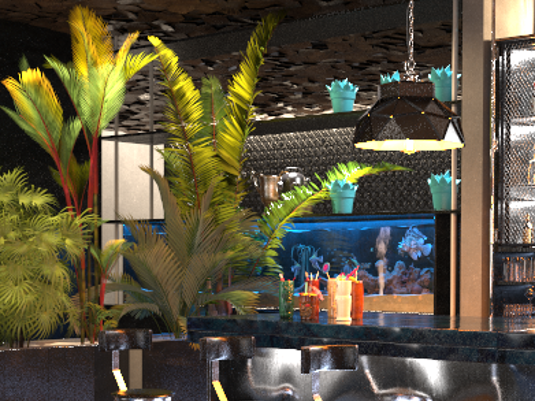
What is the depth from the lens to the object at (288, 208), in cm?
1049.9
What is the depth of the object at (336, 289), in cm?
652.4
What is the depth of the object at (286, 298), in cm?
644.4
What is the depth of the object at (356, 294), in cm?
632.0
